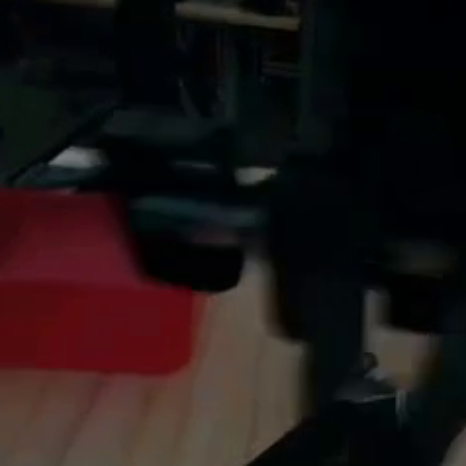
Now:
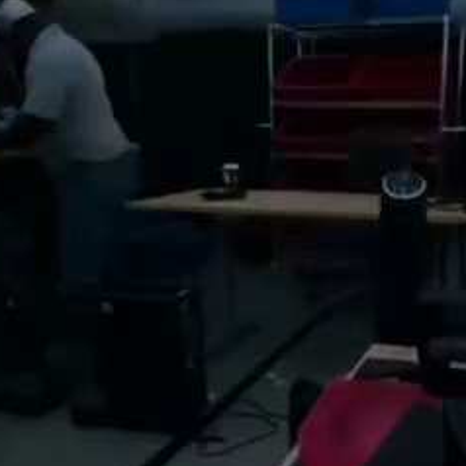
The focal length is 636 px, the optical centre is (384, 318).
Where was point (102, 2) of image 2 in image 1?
out of view
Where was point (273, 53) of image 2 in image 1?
out of view
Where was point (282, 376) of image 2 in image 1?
hidden
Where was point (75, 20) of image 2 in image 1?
out of view
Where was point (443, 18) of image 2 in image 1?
out of view
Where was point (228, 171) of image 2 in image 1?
out of view
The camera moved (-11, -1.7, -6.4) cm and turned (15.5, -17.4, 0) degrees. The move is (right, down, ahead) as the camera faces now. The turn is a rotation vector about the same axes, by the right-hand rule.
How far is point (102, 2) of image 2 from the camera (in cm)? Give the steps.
Same point in image 1: out of view, so can't triangulate
Depth ≈ 412.5 cm
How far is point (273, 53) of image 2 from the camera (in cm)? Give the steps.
Same point in image 1: out of view, so can't triangulate
Depth ≈ 379.1 cm
